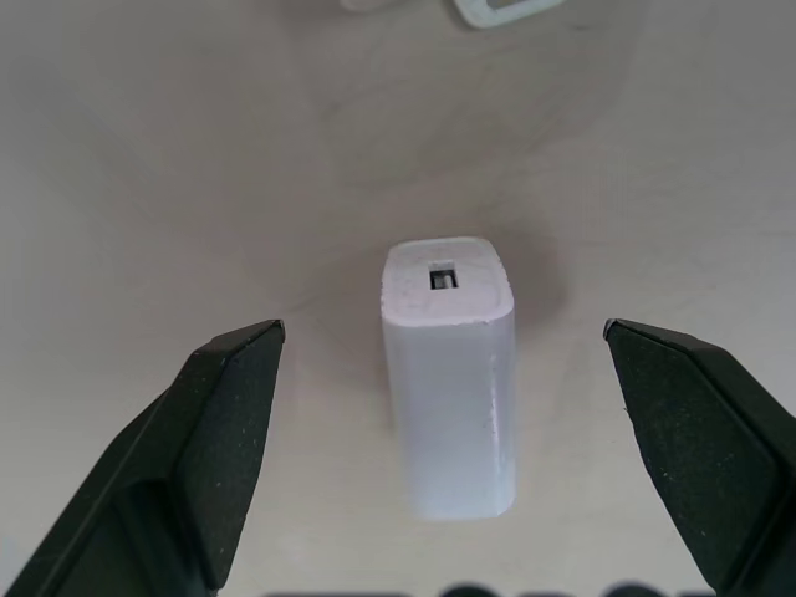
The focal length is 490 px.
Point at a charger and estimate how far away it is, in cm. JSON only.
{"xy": [447, 372], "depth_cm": 9.3}
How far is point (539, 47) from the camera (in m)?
0.097
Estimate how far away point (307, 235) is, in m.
0.116
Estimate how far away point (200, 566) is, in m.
0.066
